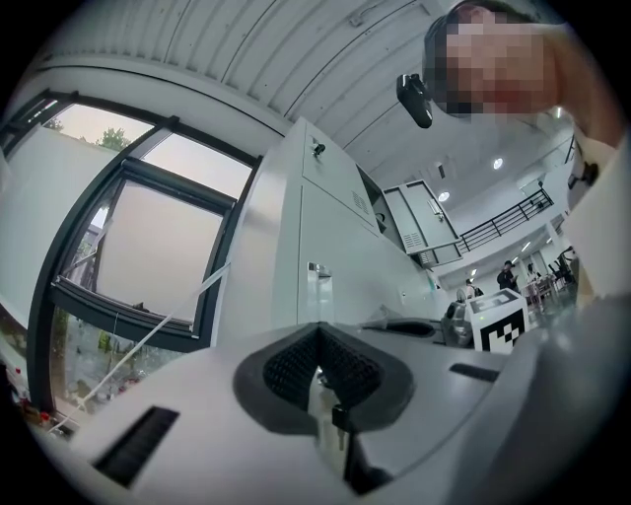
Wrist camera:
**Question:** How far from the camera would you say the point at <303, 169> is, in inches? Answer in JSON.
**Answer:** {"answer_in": 11.1}

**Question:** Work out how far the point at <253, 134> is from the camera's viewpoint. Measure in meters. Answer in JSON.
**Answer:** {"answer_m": 1.124}

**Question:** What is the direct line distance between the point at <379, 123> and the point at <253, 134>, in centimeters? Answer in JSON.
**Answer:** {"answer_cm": 131.1}

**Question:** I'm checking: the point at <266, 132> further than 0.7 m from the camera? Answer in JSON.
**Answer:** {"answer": true}

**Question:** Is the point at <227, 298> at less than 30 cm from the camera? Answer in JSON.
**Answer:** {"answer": false}

